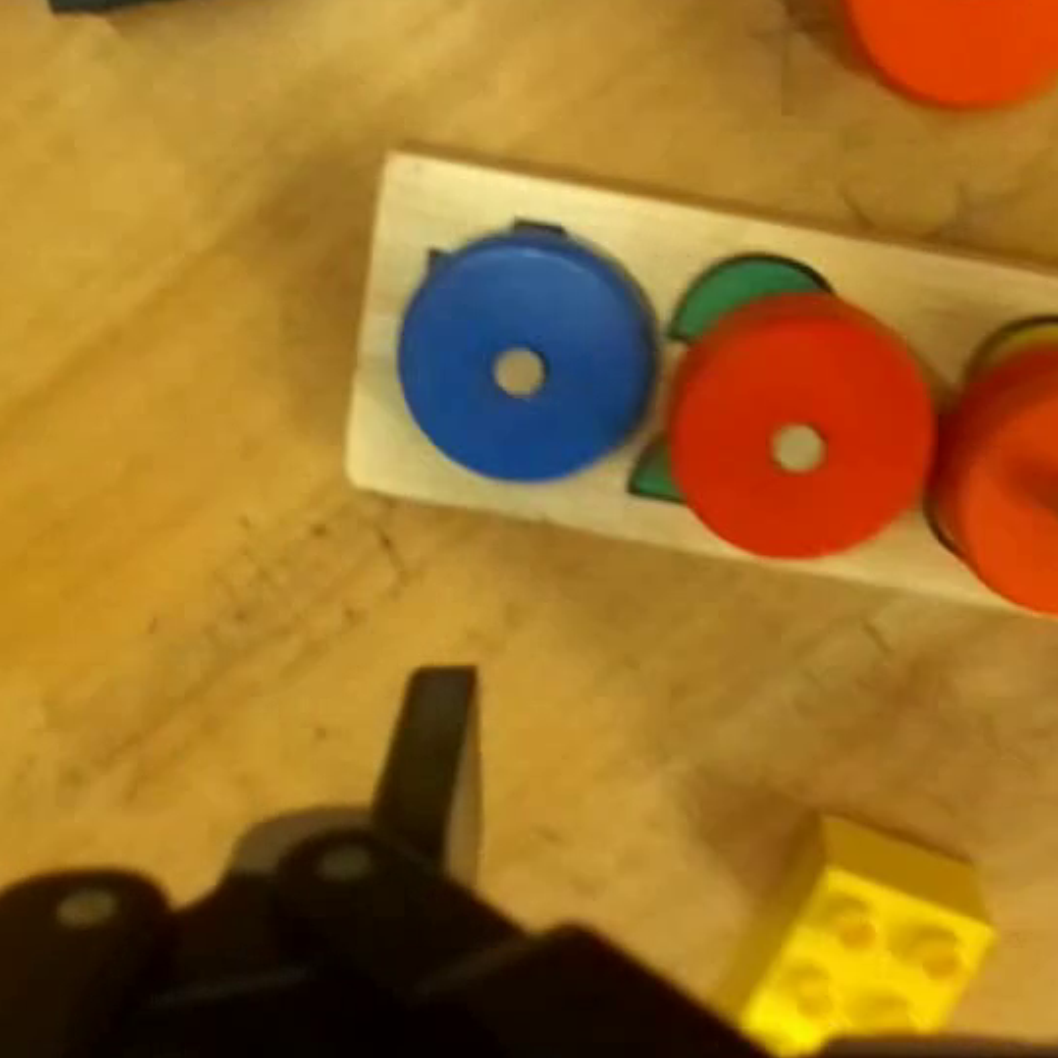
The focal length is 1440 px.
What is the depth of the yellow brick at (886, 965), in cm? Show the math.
Actual size ≈ 3.7 cm
Opposite edges: (768, 902), (958, 1003)
Apparent size = √((958 - 768)² + (1003 - 902)²) = 215 px
Depth = focal length · actual size / apparent size = 1440 · 3.7 / 215 = 24.8 cm
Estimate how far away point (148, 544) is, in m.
0.25
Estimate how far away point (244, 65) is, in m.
0.22
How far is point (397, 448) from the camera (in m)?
0.23
